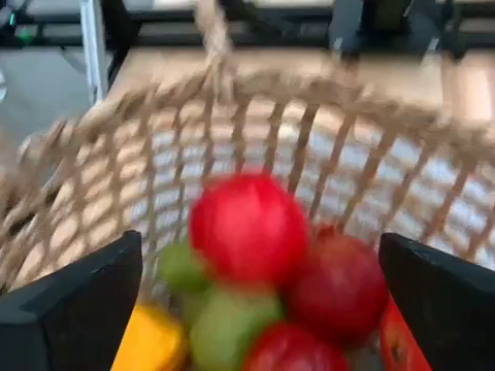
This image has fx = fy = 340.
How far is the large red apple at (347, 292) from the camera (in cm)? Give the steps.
True size ≈ 5.7 cm
Opposite edges: (301, 264), (381, 313)
Size in pixels = √((381 − 301)² + (313 − 264)²) = 94 px
Distance from the camera = focal length × true size / size in pixels = 340 × 5.7 / 94 = 20.6 cm
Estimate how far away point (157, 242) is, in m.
0.293
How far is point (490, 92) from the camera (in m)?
0.367
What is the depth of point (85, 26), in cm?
42.8
